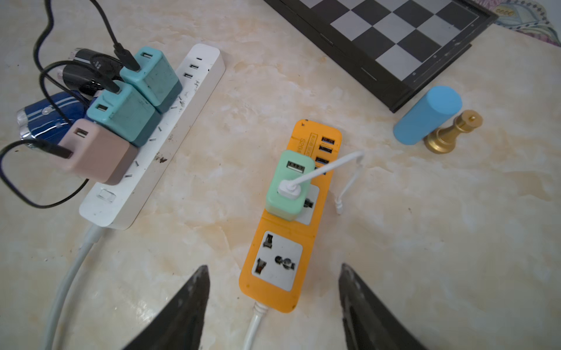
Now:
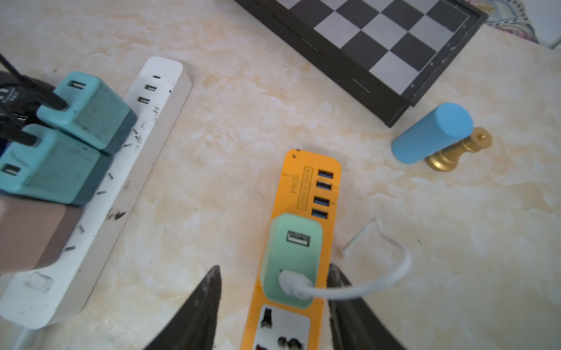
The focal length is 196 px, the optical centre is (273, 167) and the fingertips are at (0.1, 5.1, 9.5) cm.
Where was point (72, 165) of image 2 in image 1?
[137, 112]
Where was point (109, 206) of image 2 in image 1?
[157, 150]
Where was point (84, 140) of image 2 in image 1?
[146, 97]
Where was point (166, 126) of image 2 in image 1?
[203, 98]
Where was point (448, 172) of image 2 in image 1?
[445, 154]
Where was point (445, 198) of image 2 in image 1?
[439, 176]
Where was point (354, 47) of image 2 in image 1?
[364, 40]
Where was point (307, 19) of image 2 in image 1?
[325, 16]
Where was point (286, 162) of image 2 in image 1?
[295, 128]
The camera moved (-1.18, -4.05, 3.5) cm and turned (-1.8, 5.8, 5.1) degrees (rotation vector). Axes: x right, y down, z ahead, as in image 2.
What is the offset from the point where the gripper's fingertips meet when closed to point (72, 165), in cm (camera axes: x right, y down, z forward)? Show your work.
In image 1: (137, 112)
Lens distortion: small, but non-square pixels can throw off triangulation
Depth by eye ~ 13.7 cm
Right of the camera = (x - centre x) * depth / focal length = (72 - 273) * 13.7 / 196 = -14.0 cm
Down from the camera = (y - centre y) * depth / focal length = (165 - 167) * 13.7 / 196 = -0.1 cm
Offset = (right, down, depth) - fingertips = (-14.0, -0.1, 13.7) - (0.1, 5.1, 9.5) = (-14.1, -5.2, 4.2) cm
If I closed now, would that point be between the fingertips? no
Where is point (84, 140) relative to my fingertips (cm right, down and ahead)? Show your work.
In image 1: (146, 97)
Lens distortion: small, but non-square pixels can throw off triangulation
Depth by eye ~ 14.4 cm
Right of the camera ~ -13.9 cm
Down from the camera ~ -1.8 cm
Offset = (right, down, depth) - fingertips = (-13.9, -1.8, 14.4) - (0.1, 5.1, 9.5) = (-14.0, -6.9, 4.9) cm
If I closed now, would that point be between the fingertips? no
